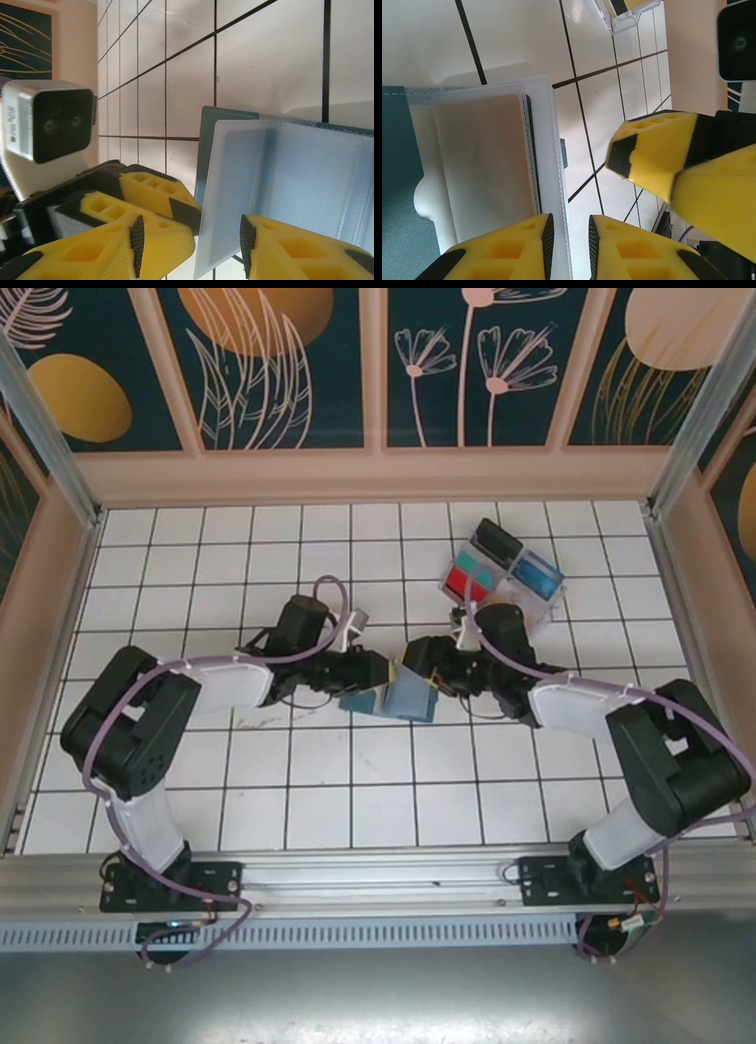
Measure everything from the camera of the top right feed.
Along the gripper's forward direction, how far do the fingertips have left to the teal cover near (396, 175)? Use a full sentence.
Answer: The teal cover near (396, 175) lies ahead of the gripper tips, along the gripper axis, by 1.0 cm.
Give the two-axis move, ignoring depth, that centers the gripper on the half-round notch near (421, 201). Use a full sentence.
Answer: Before approaching the half-round notch near (421, 201), the arm must first move 6.8 cm to the left and 0.1 cm up.
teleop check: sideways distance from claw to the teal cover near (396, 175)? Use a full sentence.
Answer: The side-to-side move that centers the gripper on the teal cover near (396, 175) is 7.3 cm to the left.
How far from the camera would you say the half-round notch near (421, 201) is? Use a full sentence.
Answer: Relative to the camera, the half-round notch near (421, 201) sits at a depth of 10.5 cm.
